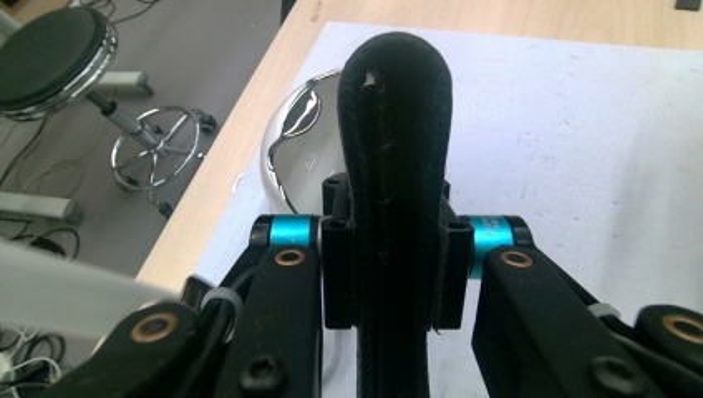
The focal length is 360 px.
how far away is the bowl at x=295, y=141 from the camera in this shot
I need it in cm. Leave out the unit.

24

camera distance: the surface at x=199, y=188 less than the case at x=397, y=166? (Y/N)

N

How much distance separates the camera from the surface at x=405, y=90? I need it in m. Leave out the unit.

0.07

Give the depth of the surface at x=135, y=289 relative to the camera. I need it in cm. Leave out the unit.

12

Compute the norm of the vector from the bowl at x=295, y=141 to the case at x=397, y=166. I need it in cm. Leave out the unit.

17

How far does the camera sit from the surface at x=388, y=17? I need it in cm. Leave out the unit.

44

